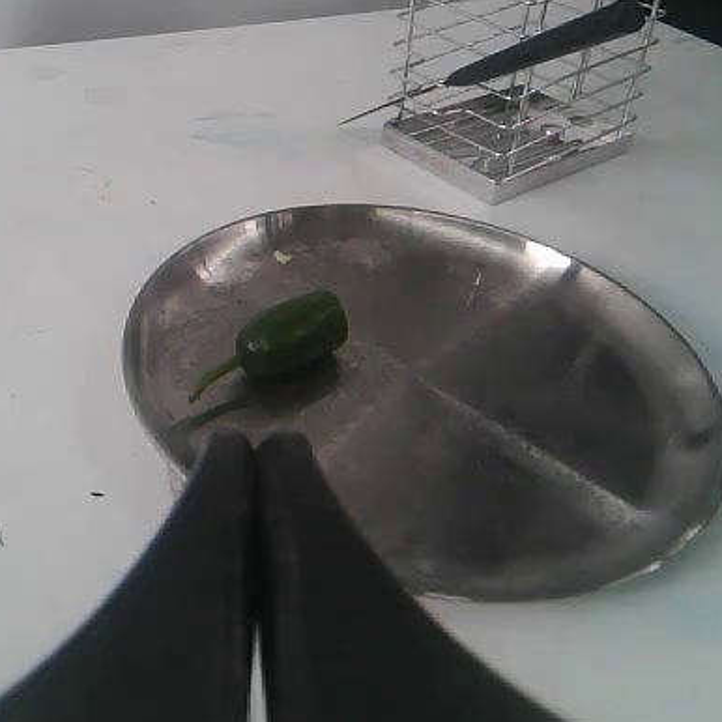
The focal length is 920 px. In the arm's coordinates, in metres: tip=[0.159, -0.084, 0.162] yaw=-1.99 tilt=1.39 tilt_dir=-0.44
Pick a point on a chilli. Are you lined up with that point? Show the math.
Chilli: at (288, 335)
Where the gripper would land if lowered straight down: below the image
Error right in the image ≈ 0.033 m
Error up in the image ≈ 0.231 m
Image right, in the arm's axes = (cos(yaw), sin(yaw)) = (cos(-1.99), sin(-1.99)) = (-0.407, -0.913)
Image up, in the arm's axes = (-sin(yaw), cos(yaw)) = (0.913, -0.407)
Move = error right * image right + error up * image up = 0.033 * (-0.407, -0.913) + 0.231 * (0.913, -0.407) = (0.197, -0.124) m
New position = tip + move = (0.159, -0.084) + (0.197, -0.124) = (0.356, -0.208) m
Length of the move = sqrt(0.197^2 + (-0.124)^2) = 0.233 m
Lined up (within 0.02 m)? 0.233 >= 0.02, so no
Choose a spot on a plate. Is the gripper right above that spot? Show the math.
Plate: at (528, 446)
Where the gripper would land if lowered straight down: below the image
Error right in the image ≈ 0.129 m
Error up in the image ≈ 0.191 m
Image right, in the arm's axes = (cos(yaw), sin(yaw)) = (cos(-1.99), sin(-1.99)) = (-0.407, -0.913)
Image up, in the arm's axes = (-sin(yaw), cos(yaw)) = (0.913, -0.407)
Move = error right * image right + error up * image up = 0.129 * (-0.407, -0.913) + 0.191 * (0.913, -0.407) = (0.122, -0.196) m
New position = tip + move = (0.159, -0.084) + (0.122, -0.196) = (0.281, -0.280) m
Length of the move = sqrt(0.122^2 + (-0.196)^2) = 0.231 m
Lined up (within 0.02 m)? 0.231 >= 0.02, so no
